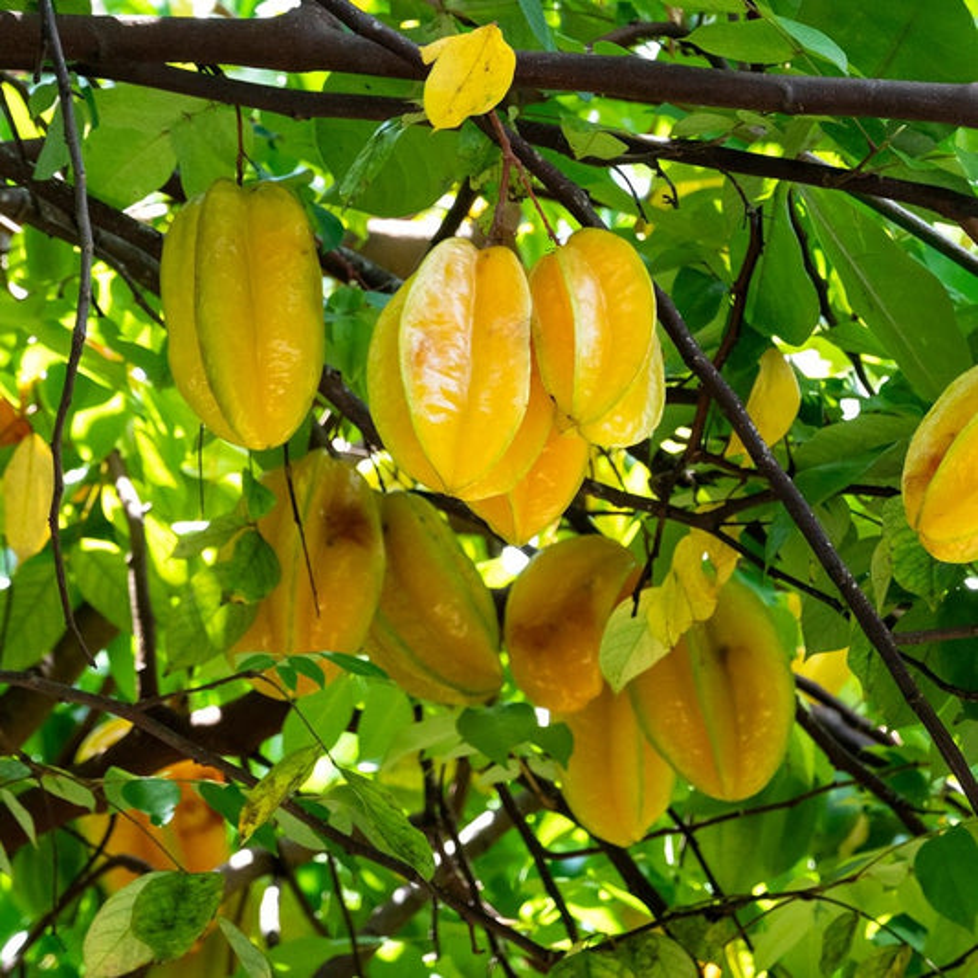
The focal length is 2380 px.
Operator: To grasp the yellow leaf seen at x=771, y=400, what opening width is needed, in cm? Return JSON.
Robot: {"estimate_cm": 2.1}
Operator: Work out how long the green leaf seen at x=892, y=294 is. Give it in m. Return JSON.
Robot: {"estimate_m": 0.093}
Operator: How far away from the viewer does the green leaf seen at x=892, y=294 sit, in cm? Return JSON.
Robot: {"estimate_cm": 95.2}
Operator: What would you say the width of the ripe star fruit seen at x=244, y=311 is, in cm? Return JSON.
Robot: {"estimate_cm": 6.0}
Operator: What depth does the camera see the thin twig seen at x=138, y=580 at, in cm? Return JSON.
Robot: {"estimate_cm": 123.4}
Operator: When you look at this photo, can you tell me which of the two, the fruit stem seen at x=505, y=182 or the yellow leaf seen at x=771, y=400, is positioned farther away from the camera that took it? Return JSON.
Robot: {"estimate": "yellow leaf"}
